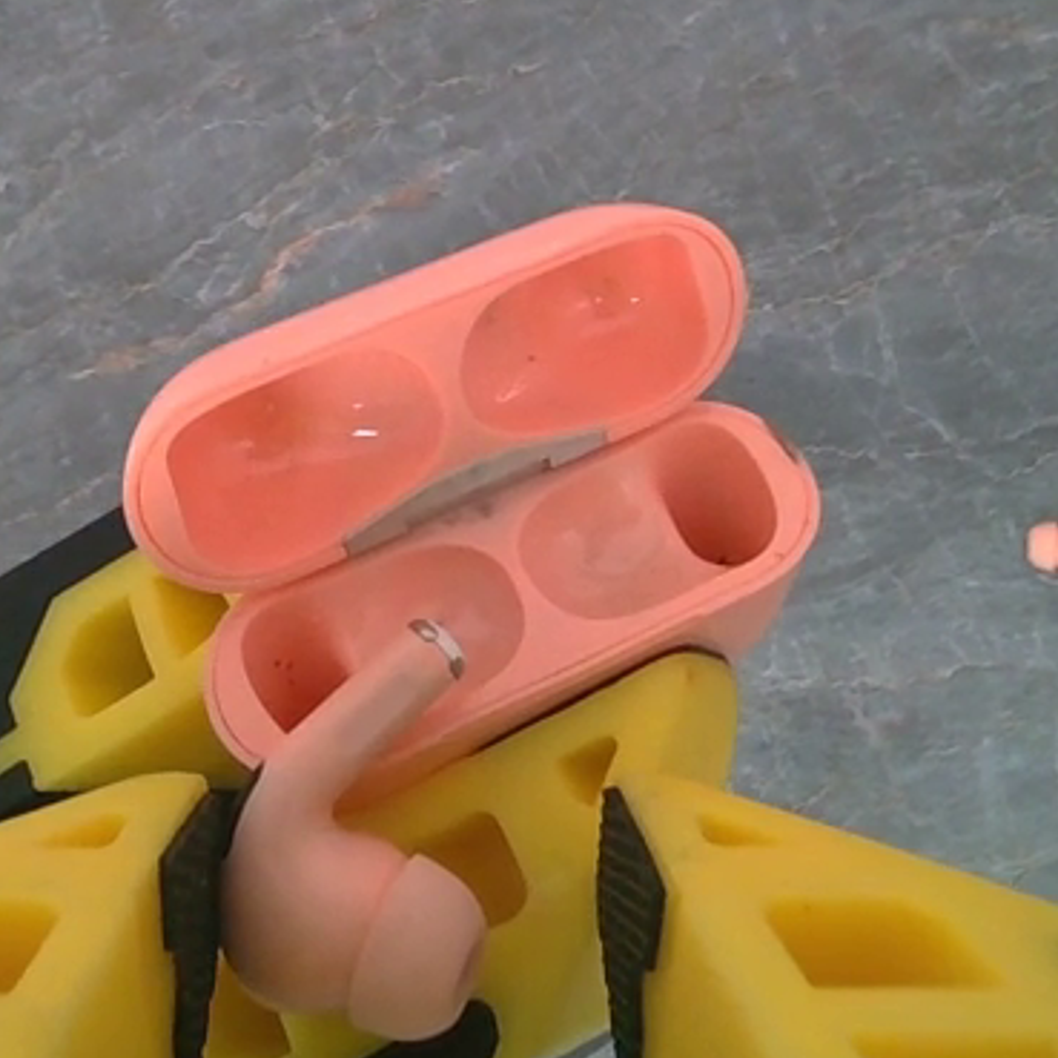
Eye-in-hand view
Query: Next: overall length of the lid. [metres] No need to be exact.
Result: 0.06 meters.
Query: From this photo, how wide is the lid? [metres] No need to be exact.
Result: 0.02 meters.
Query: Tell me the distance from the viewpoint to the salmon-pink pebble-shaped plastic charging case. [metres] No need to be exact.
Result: 0.10 meters.
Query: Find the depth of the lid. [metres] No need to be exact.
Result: 0.10 meters.
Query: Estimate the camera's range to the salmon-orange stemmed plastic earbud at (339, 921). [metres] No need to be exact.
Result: 0.09 meters.
